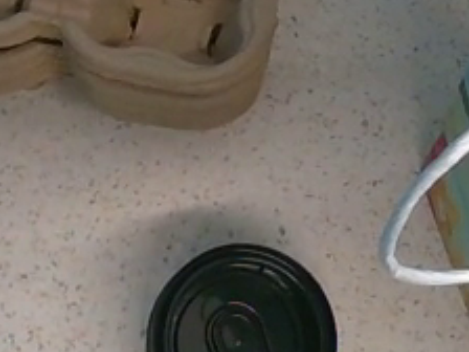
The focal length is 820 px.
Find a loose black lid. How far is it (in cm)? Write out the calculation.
Location: (239, 340)
Edges: (145, 341), (336, 341)
Apparent size = 336 − 145 = 191 px
Actual size ≈ 9.1 cm
Distance from the camera = focal length × actual size / apparent size = 820 × 9.1 / 191 = 39.1 cm
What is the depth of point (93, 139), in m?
0.482
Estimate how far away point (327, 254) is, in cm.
46.2
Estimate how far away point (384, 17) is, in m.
0.528
